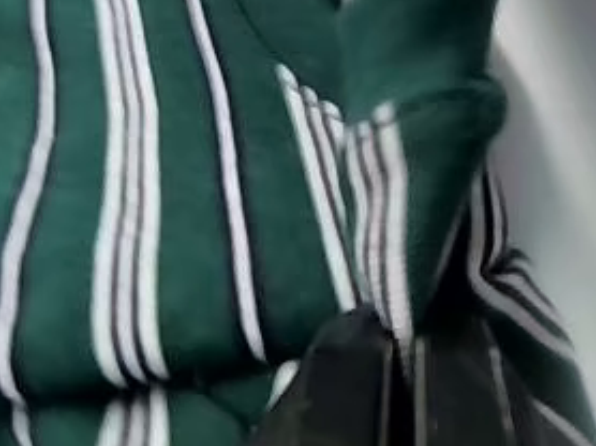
**Estimate the distance from the camera to pixel (296, 108). Use cm. A rough figure will do. Leave out the unit.**
12

**Estimate the camera's range to the fabric at (67, 119). Use cm. A rough figure will do. Leave out the unit.**
14

**Let me know the depth of pixel (16, 266). Use cm. A rough figure will do. Leave out the unit.**
13

